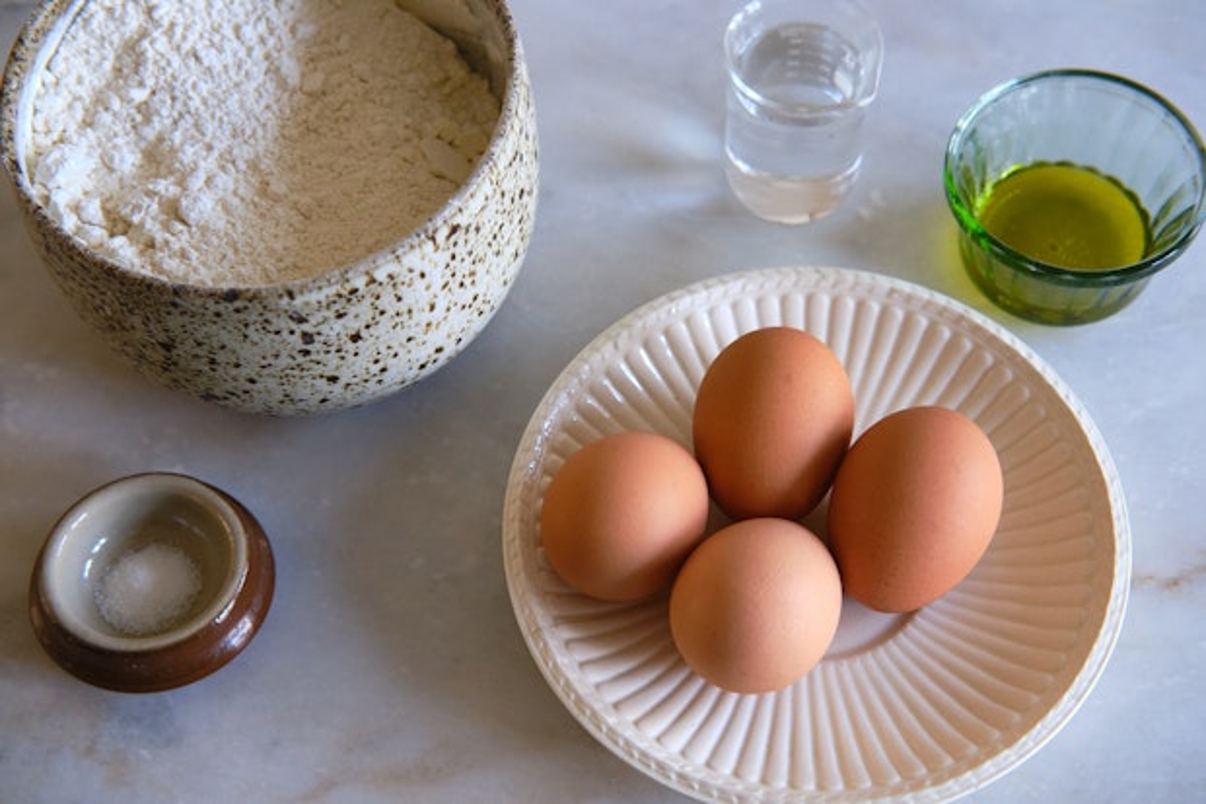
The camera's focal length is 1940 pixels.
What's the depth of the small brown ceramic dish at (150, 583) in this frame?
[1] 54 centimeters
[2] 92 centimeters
[1] 54 centimeters
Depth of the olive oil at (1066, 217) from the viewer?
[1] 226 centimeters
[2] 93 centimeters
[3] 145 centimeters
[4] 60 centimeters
[4] 60 centimeters
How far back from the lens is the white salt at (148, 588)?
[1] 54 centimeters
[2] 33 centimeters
[1] 54 centimeters
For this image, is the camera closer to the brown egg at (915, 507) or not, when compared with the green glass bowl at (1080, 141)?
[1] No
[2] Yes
[2] Yes
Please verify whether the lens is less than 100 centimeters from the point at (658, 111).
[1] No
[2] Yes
[2] Yes
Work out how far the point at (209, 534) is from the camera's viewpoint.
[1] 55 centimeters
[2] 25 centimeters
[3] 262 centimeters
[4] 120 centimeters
[1] 55 centimeters
